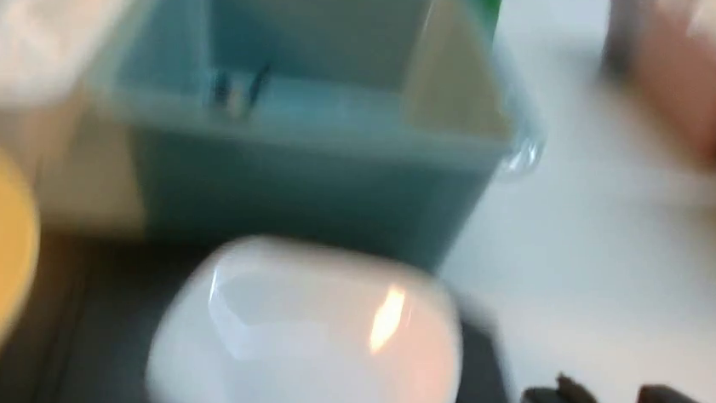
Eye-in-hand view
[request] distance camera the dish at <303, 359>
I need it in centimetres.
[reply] 36 cm
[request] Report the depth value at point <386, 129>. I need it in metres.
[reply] 0.61 m
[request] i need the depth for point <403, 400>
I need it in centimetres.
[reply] 34 cm
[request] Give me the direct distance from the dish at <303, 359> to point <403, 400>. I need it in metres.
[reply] 0.05 m
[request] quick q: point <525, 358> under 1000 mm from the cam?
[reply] yes
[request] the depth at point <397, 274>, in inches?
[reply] 15 in
